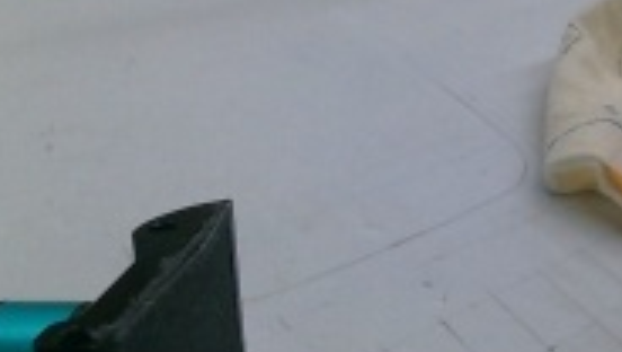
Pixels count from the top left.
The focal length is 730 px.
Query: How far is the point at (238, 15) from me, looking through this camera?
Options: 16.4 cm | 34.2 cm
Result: 34.2 cm
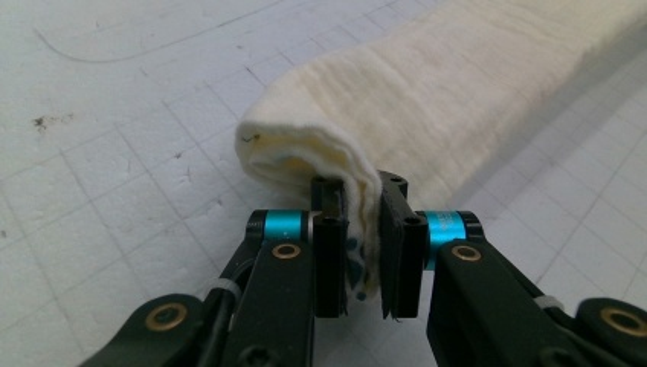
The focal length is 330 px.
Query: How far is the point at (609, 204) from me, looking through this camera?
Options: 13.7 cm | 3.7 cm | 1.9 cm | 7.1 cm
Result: 13.7 cm
